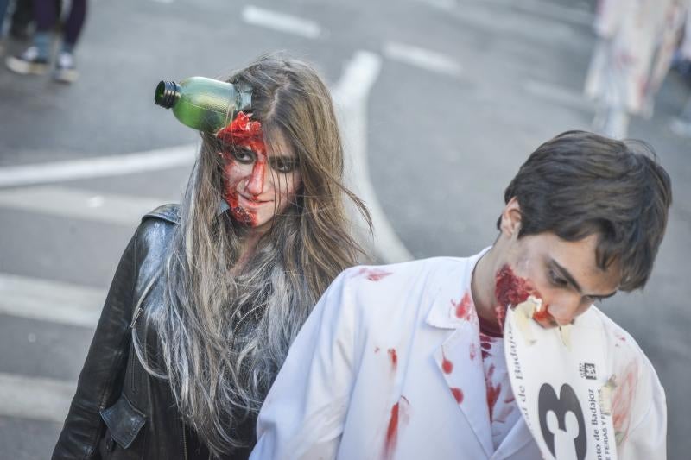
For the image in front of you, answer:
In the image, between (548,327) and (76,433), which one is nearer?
(548,327)

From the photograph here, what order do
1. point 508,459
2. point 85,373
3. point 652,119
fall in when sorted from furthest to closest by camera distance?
point 652,119, point 85,373, point 508,459

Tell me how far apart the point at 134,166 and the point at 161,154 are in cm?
47

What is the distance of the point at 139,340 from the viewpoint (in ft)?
9.19

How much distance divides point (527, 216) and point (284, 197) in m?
0.97

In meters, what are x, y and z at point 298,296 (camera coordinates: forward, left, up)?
(2.97, 0.15, -0.21)

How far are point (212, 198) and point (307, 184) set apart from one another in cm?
31

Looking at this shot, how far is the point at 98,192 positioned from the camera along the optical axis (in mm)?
7242

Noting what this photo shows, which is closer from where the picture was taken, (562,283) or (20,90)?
(562,283)

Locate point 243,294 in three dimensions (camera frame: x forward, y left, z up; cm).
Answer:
(295, 33, -21)

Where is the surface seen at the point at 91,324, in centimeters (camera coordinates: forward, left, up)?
(565, 155, -58)

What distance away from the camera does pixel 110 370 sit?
9.46 ft

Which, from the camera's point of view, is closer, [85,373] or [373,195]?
[85,373]

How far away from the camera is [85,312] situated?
226 inches

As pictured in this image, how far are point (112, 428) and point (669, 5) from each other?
37.6 ft

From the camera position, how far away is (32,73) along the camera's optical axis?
9.15 m

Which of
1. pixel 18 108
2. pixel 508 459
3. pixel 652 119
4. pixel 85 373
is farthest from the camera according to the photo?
pixel 652 119

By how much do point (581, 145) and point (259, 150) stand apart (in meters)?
1.11

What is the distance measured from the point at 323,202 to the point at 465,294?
2.67 feet

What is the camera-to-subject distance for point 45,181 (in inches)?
281

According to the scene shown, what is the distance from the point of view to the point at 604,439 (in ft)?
7.21

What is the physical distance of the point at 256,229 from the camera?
121 inches

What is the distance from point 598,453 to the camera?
2174 mm
